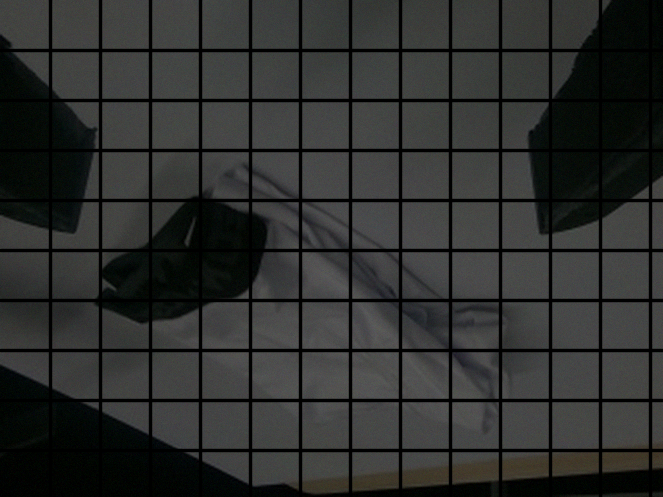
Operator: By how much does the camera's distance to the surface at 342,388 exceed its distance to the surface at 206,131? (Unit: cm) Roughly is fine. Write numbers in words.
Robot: Fourteen centimetres.
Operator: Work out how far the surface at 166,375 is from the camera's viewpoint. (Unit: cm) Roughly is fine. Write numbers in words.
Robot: Forty-four centimetres.
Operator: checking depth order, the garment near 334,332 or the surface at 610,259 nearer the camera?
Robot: The surface at 610,259.
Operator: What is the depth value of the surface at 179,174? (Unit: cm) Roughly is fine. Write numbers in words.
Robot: Twenty-three centimetres.
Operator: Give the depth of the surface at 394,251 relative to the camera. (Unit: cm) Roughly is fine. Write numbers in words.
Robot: Twenty-four centimetres.
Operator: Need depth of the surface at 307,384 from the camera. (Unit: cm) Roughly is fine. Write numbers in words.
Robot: Thirty-eight centimetres.
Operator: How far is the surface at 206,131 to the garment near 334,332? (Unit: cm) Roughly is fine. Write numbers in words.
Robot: Fifteen centimetres.
